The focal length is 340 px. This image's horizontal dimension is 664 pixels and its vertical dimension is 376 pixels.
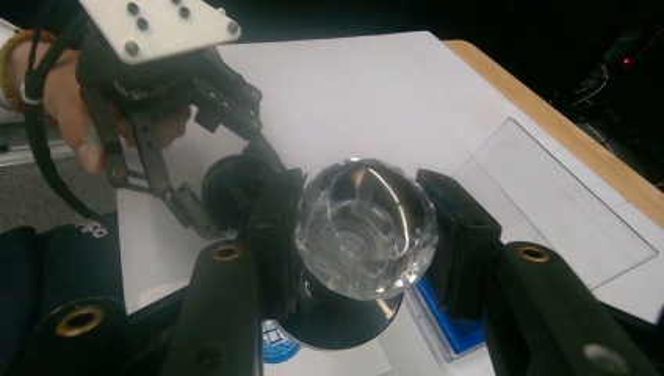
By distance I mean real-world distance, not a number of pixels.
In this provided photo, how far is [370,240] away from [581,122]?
2.112 meters

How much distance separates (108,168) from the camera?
0.184 m

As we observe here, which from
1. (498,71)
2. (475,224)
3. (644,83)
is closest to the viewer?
(475,224)

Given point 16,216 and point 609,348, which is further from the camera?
point 16,216

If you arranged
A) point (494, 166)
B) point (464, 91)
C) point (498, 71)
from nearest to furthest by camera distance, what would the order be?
point (494, 166), point (464, 91), point (498, 71)

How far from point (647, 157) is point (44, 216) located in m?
2.320

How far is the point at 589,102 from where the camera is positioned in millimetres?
1665

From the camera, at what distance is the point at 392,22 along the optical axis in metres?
1.159

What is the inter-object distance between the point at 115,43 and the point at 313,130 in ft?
0.786

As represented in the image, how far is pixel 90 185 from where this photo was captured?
1.035 metres

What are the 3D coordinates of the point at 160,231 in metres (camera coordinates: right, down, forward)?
(-0.136, 0.034, 0.270)

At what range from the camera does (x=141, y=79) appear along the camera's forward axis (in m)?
0.193

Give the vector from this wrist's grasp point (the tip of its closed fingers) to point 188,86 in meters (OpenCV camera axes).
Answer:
(-0.099, -0.070, 0.102)

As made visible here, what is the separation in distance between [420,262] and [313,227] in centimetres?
2.5

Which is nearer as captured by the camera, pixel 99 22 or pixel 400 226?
pixel 400 226

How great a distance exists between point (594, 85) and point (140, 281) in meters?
2.043

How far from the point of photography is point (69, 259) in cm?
28.9

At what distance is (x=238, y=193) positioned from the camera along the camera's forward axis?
217 millimetres

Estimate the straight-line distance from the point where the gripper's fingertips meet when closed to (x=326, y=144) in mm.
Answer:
258

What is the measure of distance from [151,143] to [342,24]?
0.999m

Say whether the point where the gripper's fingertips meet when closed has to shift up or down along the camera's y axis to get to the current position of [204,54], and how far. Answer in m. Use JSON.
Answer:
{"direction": "up", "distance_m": 0.092}

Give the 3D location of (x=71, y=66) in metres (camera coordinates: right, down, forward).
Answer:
(-0.163, -0.076, 0.212)

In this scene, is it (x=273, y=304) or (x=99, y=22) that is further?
(x=99, y=22)

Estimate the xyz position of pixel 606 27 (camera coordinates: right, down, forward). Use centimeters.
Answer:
(119.1, -69.3, 146.2)

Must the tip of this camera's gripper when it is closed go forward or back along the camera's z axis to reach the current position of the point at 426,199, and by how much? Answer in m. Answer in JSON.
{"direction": "back", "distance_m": 0.027}

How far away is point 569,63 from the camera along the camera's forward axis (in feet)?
4.619

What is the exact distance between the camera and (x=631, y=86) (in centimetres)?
160.8
